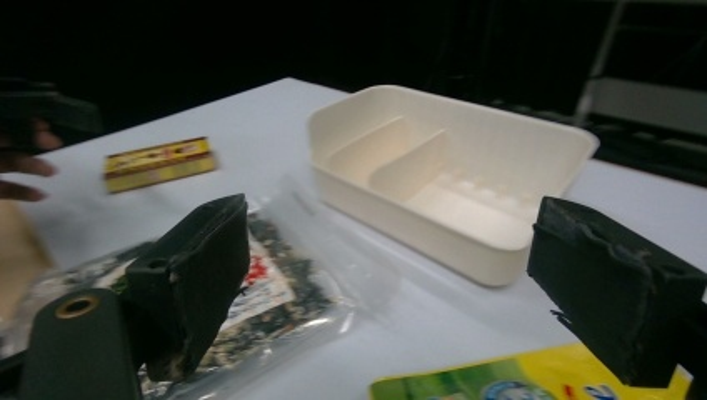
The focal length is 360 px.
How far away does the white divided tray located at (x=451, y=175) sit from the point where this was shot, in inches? 16.1 inches or so.
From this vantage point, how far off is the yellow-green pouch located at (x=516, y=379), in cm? It's about 21.1 centimetres away.
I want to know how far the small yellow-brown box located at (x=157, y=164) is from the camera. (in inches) I'd estimate 16.9 inches.
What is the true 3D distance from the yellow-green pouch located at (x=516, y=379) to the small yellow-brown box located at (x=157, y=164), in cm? About 42.0 centimetres.
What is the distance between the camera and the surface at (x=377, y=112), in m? The surface at (x=377, y=112) sits about 0.429 metres away.
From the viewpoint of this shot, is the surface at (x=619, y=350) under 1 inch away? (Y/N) N
